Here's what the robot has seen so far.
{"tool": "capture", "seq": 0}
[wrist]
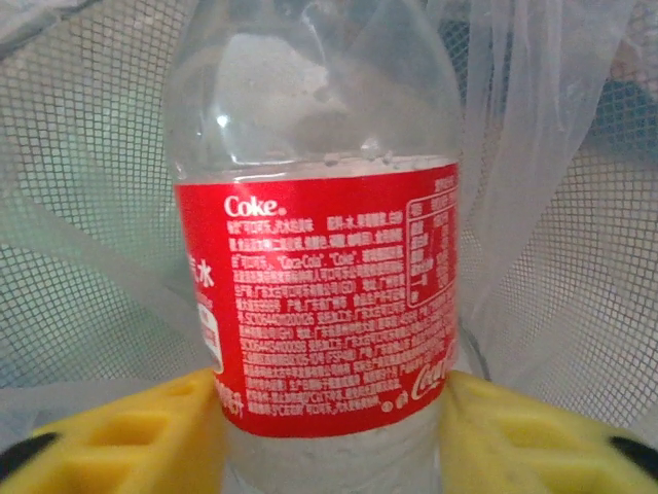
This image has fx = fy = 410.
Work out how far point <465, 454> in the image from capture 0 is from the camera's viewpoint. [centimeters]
roughly 7.2 cm
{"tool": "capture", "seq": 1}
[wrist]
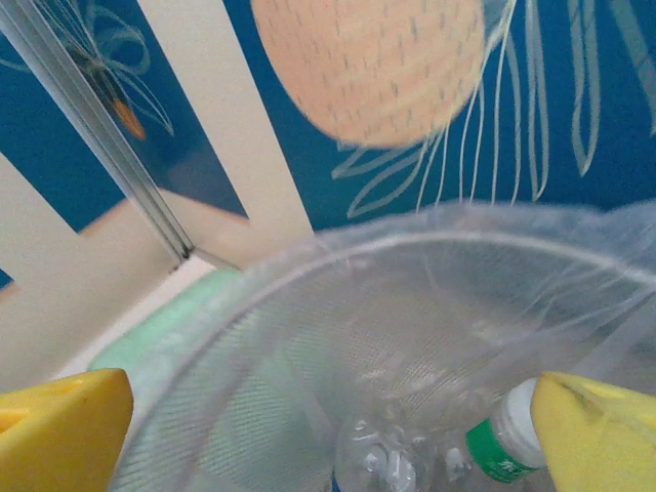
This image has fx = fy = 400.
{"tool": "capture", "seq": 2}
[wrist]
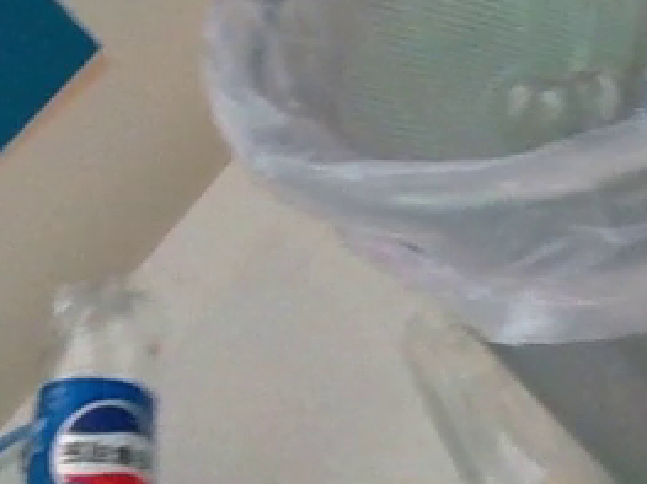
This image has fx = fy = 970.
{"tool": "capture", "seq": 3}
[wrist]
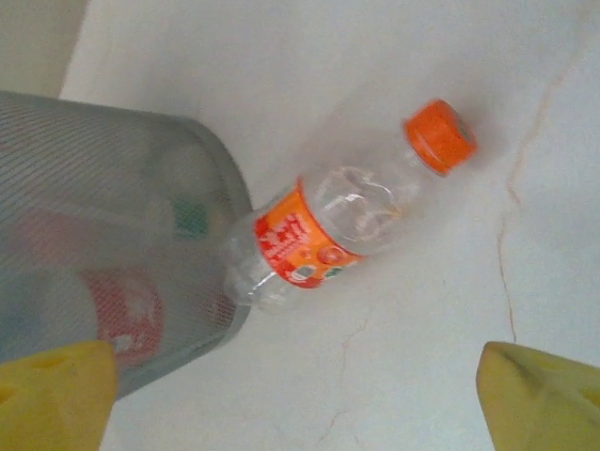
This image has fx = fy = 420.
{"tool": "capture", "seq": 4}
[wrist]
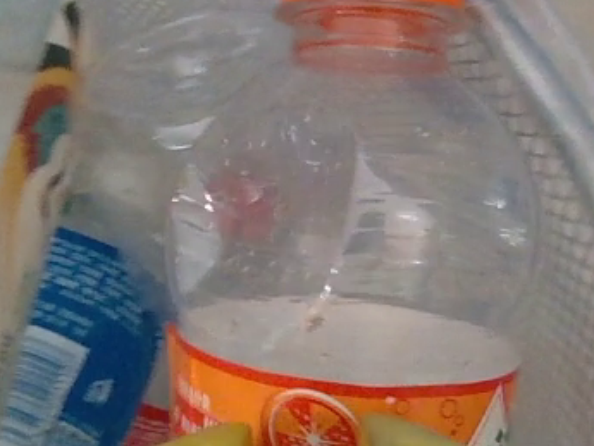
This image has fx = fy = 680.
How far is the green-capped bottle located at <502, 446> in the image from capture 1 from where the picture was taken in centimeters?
roughly 22.3 cm
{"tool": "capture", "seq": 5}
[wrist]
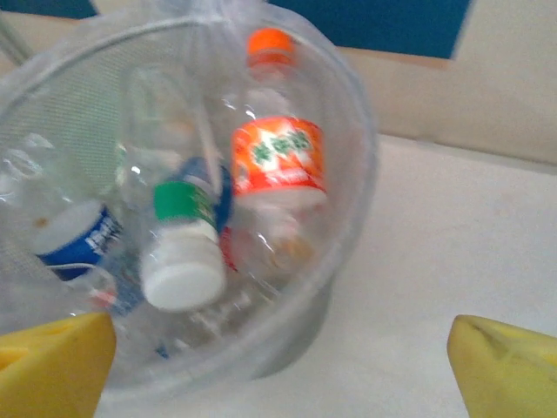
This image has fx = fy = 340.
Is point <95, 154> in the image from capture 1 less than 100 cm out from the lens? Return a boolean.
true
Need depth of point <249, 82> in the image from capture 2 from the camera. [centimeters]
roughly 27.4 cm
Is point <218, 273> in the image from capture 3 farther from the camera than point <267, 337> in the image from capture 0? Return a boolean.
true
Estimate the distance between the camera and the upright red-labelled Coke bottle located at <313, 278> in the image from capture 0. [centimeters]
roughly 7.0 cm
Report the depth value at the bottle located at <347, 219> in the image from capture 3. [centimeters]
roughly 19.9 cm
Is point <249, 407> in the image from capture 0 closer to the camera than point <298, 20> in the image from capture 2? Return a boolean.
true
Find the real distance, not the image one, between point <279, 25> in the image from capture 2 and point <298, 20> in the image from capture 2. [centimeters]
roughly 1.3 cm
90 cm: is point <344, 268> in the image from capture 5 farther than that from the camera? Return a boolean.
false
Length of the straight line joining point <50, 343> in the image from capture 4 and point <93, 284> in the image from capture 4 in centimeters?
roughly 1.8 cm
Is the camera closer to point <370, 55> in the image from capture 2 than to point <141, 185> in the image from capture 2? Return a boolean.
true
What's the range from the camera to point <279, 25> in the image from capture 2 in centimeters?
roughly 30.6 cm
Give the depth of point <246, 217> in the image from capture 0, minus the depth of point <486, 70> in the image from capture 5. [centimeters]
-33.4 cm
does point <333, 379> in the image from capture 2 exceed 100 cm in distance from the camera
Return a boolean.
false
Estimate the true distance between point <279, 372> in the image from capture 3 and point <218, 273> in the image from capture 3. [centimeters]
roughly 9.2 cm
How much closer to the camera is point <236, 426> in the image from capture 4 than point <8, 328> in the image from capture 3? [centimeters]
10.0 cm
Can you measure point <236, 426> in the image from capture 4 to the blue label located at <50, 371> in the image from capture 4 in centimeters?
roughly 9.7 cm
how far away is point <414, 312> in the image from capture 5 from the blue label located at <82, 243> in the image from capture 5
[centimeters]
roughly 35.0 cm
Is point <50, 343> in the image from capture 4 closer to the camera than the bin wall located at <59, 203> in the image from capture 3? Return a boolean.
true
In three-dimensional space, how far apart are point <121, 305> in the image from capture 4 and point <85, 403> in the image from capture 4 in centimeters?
roughly 2.6 cm
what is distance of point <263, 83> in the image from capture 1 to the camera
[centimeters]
roughly 33.7 cm
